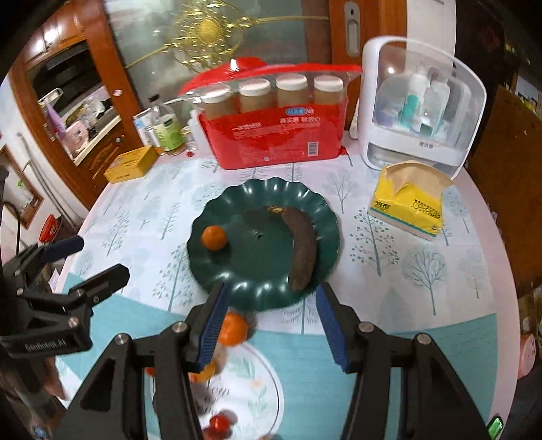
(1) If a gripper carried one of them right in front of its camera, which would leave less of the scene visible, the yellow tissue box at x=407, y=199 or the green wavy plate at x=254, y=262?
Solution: The green wavy plate.
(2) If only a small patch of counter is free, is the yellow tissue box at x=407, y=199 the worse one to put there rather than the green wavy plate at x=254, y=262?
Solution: No.
